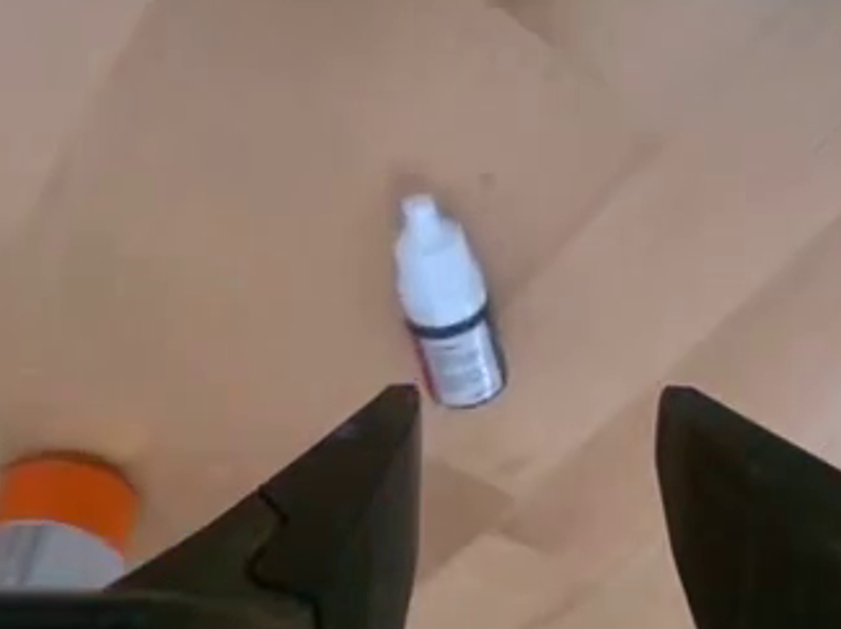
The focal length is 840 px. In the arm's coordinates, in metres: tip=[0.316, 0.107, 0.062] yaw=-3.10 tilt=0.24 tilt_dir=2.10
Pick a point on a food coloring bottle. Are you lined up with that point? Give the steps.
Food coloring bottle: at (448, 330)
Going straight down, the gripper lands at: (463, 197)
Error right in the picture ≈ -0.005 m
Error up in the picture ≈ -0.022 m
Picture right, in the arm's axes = (cos(yaw), sin(yaw)) = (cos(-3.10), sin(-3.10)) = (-0.999, -0.042)
Picture up, in the arm's axes = (-sin(yaw), cos(yaw)) = (0.042, -0.999)
Move = error right * picture right + error up * picture up = -0.005 * (-0.999, -0.042) + (-0.022) * (0.042, -0.999) = (0.004, 0.022) m
Target = tip + move = (0.316, 0.107) + (0.004, 0.022) = (0.320, 0.129) m
Distance to move = sqrt(0.004^2 + 0.022^2) = 0.022 m
Lined up (within 0.02 m)? 0.022 >= 0.02, so no
